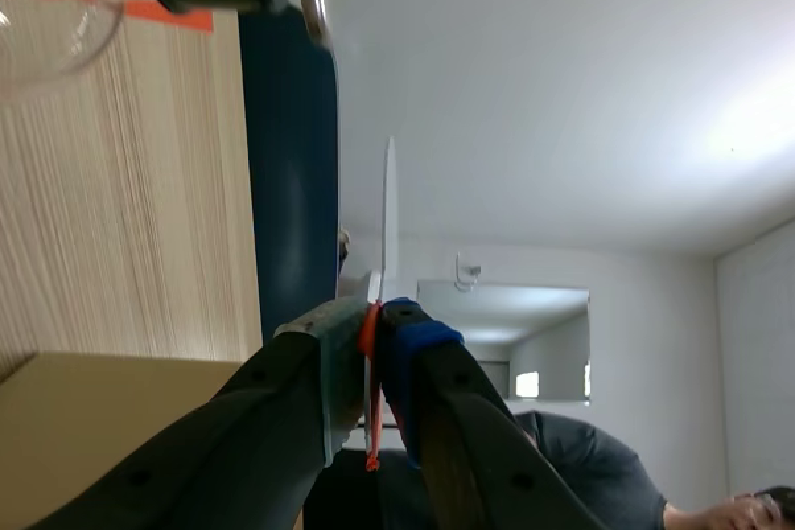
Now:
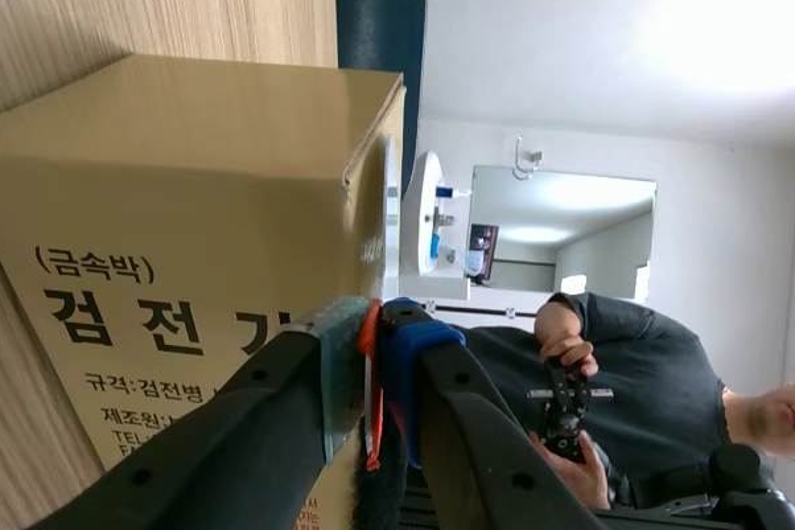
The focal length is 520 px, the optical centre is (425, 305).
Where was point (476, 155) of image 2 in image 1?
[418, 270]
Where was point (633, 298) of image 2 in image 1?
[582, 399]
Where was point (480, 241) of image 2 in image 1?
hidden
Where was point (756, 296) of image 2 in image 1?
[692, 392]
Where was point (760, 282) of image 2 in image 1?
[693, 378]
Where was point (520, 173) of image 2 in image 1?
[462, 286]
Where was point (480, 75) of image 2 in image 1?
[417, 200]
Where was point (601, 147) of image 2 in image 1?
[535, 259]
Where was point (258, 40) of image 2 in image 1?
[165, 278]
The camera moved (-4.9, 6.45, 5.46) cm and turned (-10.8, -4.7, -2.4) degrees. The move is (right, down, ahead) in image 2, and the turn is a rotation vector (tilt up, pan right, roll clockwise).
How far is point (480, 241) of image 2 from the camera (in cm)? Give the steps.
Match in image 1: hidden, so can't triangulate
Depth ≈ 284.9 cm
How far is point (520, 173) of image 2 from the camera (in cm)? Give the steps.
Match in image 1: (462, 286)
Lens distortion: small
With the camera's turn undone = (462, 286) rotated by (10.8, 4.7, 2.4) degrees = (510, 188)
Shift in y = 188 − 173 = 15 px
Pixels from centre = 188 − 305 = -117 px
Depth = (focal length × move down − pixels from centre × move ahead) ÷ shift = (520 × 6.45 − (-117) × 5.46) ÷ 15 = (3354 − (-638.82)) ÷ 15 = 3992.82 ÷ 15 = 266.2 cm
